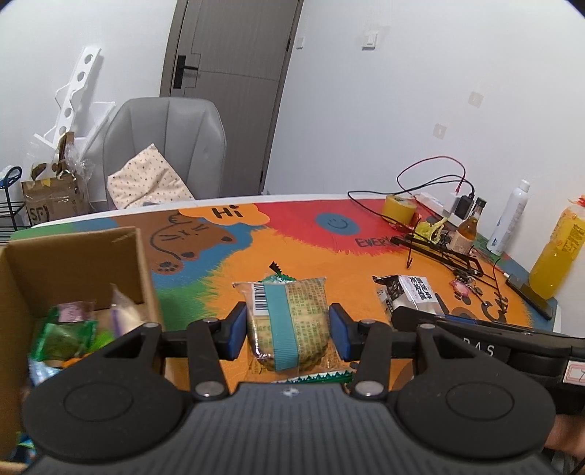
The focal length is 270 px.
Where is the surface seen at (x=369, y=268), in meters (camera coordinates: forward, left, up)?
(0.438, -0.132, -0.039)

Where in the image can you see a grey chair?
[172,146]

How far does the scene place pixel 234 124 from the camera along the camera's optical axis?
1.816 m

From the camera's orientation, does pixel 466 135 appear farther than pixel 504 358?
Yes

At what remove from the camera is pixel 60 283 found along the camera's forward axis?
200mm

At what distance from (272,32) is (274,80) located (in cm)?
39.0

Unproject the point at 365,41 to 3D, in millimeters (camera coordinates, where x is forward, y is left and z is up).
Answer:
(1060, -380, 1029)

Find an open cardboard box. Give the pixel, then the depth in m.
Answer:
[73, 270], 0.205 m

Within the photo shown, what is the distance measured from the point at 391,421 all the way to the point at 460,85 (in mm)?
1095

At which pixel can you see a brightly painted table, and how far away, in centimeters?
(293, 234), 48.2 centimeters

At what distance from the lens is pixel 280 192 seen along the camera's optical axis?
1976mm

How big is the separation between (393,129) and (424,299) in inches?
41.80

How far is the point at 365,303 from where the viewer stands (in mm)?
361

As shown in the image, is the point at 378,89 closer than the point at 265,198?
No

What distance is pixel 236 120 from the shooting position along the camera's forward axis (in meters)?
1.800

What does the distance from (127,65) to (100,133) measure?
46.8 centimetres

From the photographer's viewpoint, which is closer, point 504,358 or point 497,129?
point 504,358

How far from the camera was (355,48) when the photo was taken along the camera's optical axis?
3.699ft

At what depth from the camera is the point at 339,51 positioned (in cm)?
123.5

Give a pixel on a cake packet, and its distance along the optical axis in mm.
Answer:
(289, 322), 136 mm

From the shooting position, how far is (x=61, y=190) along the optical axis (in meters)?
1.137
